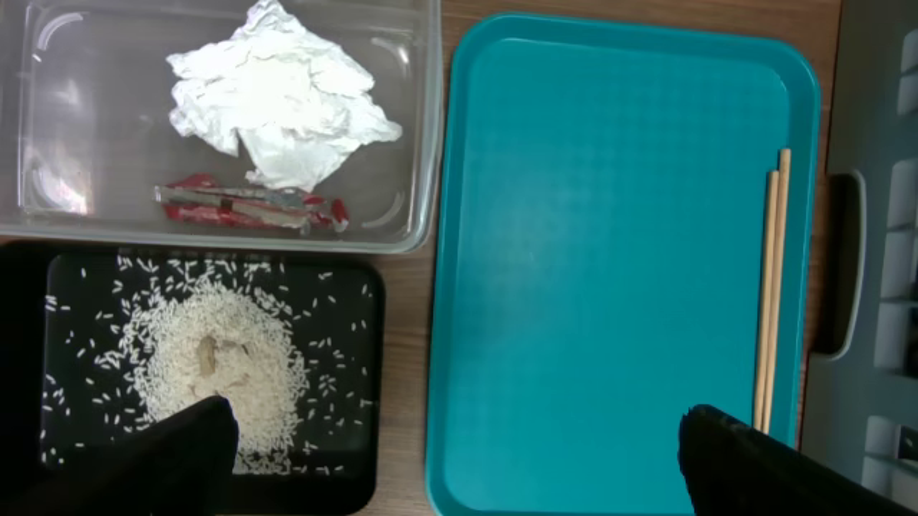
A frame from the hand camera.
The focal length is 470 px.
**Question:** Give the lateral move that would center the gripper on the black tray seen at (49, 265). In centimeters, please. Reply in plain English.
**Answer:** The off-center distance of the black tray seen at (49, 265) from the gripper centerline is 31.0 centimeters left.

**Question:** Give the lateral move that would center the gripper on the large teal tray seen at (623, 122). In centimeters, please. Reply in plain English.
**Answer:** The off-center distance of the large teal tray seen at (623, 122) from the gripper centerline is 13.4 centimeters right.

**Question:** In the end effector's frame, where vertically is the large teal tray seen at (623, 122) compared with the gripper's line of pointing? In centimeters, please. Reply in plain English.
**Answer:** To line the gripper up with the large teal tray seen at (623, 122) in its own frame, it must move 0.5 centimeters up.

**Question:** If the end effector travels 20 centimeters straight along where it's pointed, does it stop short of the large teal tray seen at (623, 122)?
**Answer:** Yes

**Question:** Forward gap along the gripper's pointing direction between gripper tips and the black tray seen at (49, 265)? In centimeters, please. Reply in plain English.
**Answer:** The gripper's remaining advance to be level with the black tray seen at (49, 265) is 23.9 centimeters.

